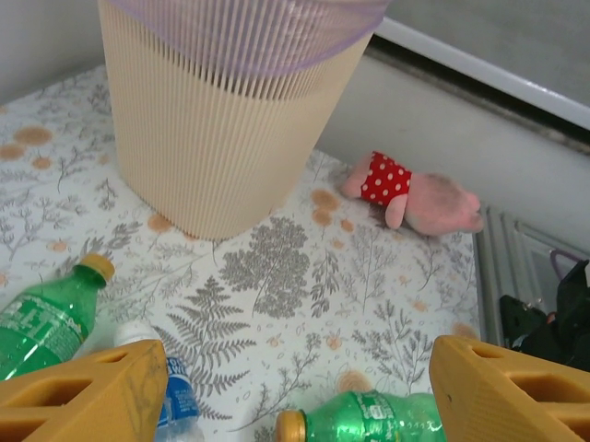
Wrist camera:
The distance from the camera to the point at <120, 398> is 7.2 centimetres.
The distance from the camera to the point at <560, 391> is 6.9 centimetres.
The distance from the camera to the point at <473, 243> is 59.7 centimetres.
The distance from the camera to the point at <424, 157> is 73.1 centimetres.
